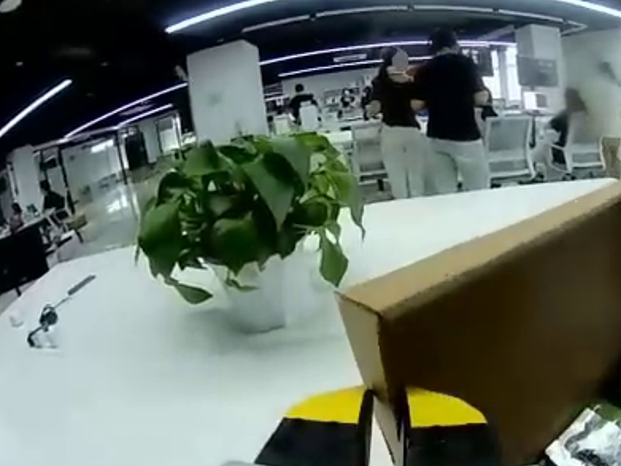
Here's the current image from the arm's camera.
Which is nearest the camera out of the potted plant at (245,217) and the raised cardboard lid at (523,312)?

the raised cardboard lid

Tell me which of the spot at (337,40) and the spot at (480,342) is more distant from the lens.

the spot at (337,40)

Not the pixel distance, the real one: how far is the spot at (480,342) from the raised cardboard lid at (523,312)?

around 0.03 metres

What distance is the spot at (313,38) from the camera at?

around 5.18 metres

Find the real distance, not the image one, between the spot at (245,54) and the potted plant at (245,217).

around 5.50 metres

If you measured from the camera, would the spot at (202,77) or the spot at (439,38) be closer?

the spot at (439,38)

